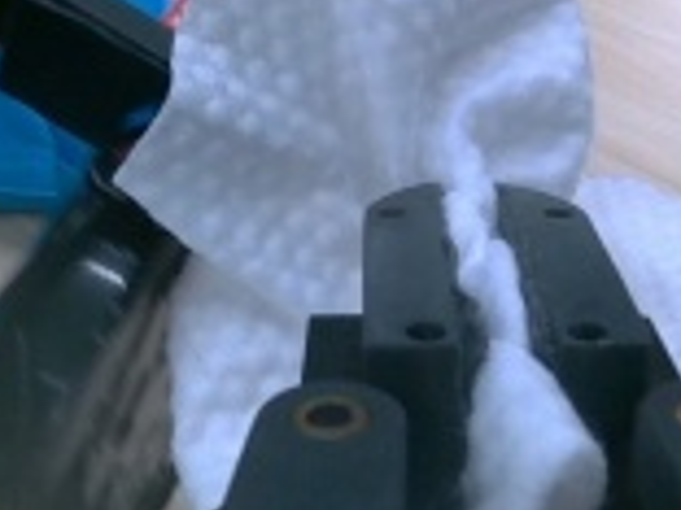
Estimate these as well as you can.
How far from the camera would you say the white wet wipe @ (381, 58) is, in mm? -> about 103 mm
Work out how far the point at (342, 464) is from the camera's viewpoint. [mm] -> about 63 mm
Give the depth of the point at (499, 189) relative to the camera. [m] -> about 0.100 m
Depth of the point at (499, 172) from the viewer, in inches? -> about 4.2 in
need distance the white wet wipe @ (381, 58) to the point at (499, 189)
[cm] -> about 1.9 cm
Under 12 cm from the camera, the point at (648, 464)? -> yes
